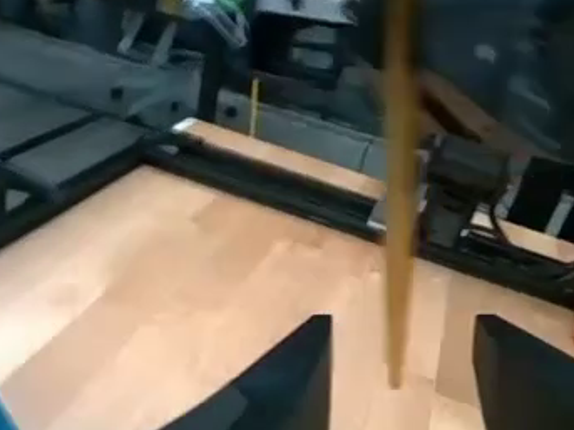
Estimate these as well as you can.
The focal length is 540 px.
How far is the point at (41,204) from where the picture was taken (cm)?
I'd estimate 52.8 centimeters.
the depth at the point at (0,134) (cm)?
The depth is 251.2 centimeters.
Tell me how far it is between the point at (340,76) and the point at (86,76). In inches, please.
Approximately 133.5 inches.
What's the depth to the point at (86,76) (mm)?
Close to 3293 millimeters.
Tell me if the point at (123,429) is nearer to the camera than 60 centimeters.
Yes
